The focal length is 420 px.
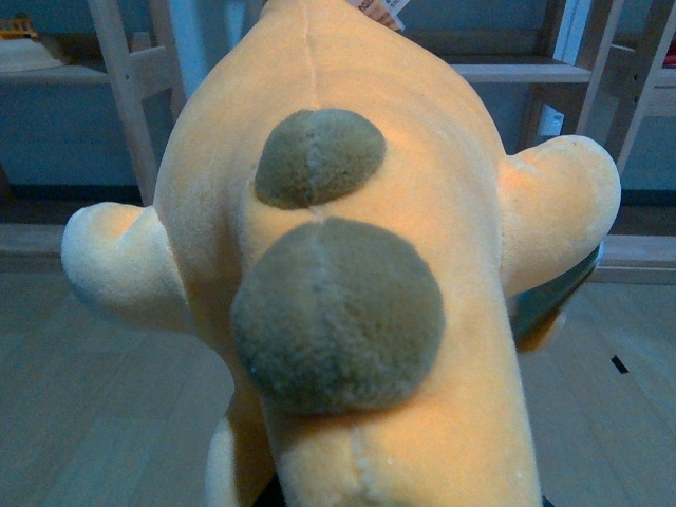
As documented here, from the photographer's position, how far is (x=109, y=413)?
74.4 cm

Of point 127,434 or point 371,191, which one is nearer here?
point 371,191

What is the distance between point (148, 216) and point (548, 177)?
0.117m

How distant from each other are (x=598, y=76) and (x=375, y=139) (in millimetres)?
967

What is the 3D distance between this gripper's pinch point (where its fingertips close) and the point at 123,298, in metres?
0.072

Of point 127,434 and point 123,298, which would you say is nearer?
point 123,298

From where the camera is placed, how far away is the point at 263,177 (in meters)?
0.066

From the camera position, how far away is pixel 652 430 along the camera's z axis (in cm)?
70.3

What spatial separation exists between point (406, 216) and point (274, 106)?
49mm

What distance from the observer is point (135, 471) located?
0.653 meters

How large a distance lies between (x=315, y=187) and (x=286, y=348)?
2.4 cm

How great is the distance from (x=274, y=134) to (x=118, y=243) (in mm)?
77

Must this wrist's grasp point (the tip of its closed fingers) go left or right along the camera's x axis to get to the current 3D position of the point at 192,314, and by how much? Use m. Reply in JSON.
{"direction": "left", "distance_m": 0.049}

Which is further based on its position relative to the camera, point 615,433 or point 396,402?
point 615,433

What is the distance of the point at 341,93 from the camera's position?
0.088m

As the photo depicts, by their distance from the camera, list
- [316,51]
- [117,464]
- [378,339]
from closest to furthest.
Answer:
[378,339] < [316,51] < [117,464]

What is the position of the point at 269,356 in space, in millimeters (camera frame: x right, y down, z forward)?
(-8, 12, 52)

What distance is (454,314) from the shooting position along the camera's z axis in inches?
2.34

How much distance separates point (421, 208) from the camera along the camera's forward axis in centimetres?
6.5

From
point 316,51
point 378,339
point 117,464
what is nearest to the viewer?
point 378,339

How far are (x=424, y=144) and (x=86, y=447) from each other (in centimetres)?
82.0

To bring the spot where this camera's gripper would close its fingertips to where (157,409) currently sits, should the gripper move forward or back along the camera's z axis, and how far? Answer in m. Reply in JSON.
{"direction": "forward", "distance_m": 0.651}

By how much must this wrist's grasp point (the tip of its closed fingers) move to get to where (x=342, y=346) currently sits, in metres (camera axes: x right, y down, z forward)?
(-0.007, -0.012, -0.050)

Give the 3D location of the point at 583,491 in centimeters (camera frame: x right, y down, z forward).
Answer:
(36.2, 34.4, 61.3)

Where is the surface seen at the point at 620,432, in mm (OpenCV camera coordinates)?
(475, 294, 701)

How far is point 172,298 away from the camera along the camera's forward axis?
0.117 m

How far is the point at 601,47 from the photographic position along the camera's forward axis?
31.21 inches
